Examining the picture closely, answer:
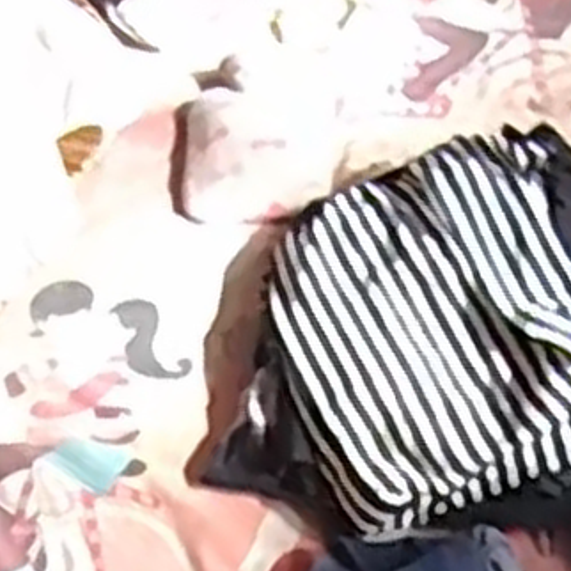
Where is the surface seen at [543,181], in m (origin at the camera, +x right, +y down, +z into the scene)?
(0.201, -0.081, 1.029)

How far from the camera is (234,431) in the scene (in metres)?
1.031

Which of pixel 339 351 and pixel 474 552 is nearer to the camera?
pixel 474 552

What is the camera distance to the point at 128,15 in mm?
1390

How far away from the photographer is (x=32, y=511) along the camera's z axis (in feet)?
3.367

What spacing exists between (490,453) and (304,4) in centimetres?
62.7

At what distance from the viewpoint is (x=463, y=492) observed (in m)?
0.935

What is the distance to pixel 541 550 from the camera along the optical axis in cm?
94.4

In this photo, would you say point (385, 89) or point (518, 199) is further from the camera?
point (385, 89)

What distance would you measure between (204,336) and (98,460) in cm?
14.2

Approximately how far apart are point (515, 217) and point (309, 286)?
173 millimetres

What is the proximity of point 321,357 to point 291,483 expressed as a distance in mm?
101

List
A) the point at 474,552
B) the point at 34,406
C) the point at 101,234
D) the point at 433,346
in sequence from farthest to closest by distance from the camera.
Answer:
the point at 101,234 → the point at 34,406 → the point at 433,346 → the point at 474,552

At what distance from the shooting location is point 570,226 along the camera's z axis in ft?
3.262

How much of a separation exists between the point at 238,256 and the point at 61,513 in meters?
0.277

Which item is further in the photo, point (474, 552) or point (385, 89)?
point (385, 89)

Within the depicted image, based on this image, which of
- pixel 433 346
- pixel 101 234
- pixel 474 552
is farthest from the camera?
pixel 101 234

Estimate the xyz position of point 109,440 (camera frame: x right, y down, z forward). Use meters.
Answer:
(-0.138, 0.122, 1.059)

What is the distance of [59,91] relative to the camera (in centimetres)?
103.0

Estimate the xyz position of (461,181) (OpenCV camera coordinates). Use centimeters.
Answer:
(14.2, -8.4, 107.3)

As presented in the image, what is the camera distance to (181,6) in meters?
1.391

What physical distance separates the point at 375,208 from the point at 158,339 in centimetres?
21.0

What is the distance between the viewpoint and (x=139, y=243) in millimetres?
1203
